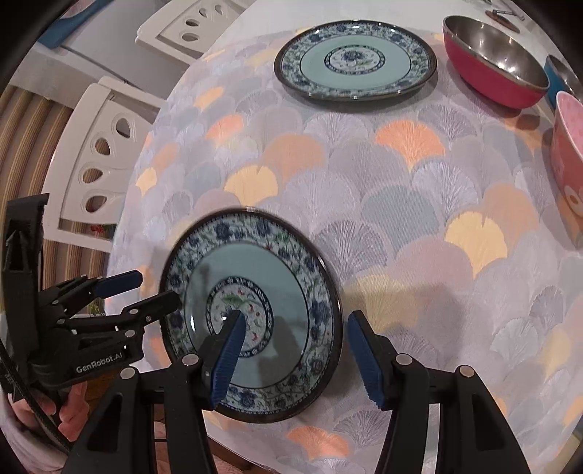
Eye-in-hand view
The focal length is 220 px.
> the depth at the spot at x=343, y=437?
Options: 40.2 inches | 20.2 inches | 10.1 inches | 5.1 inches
5.1 inches
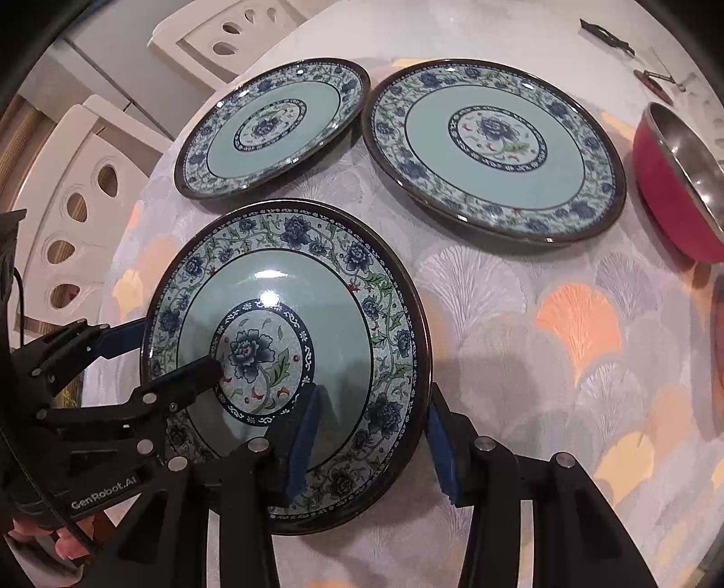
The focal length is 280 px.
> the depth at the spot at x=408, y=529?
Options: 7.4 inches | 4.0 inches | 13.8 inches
4.0 inches
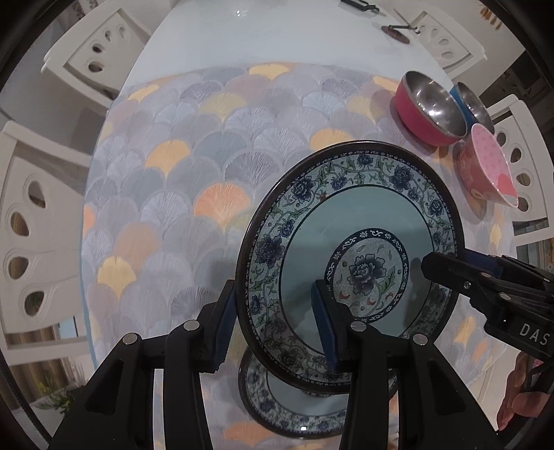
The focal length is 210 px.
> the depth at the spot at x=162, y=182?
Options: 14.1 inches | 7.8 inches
7.8 inches
